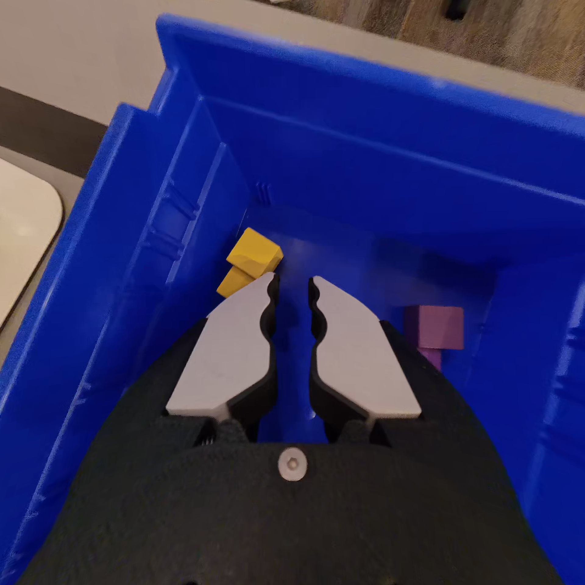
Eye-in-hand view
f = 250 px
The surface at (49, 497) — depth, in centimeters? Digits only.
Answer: 10.2
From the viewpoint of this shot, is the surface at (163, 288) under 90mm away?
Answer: no
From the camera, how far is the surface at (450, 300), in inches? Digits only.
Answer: 6.6
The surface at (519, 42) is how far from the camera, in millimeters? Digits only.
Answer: 1023
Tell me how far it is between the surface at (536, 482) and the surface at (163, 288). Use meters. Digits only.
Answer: 0.196
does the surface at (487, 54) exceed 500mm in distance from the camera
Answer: yes
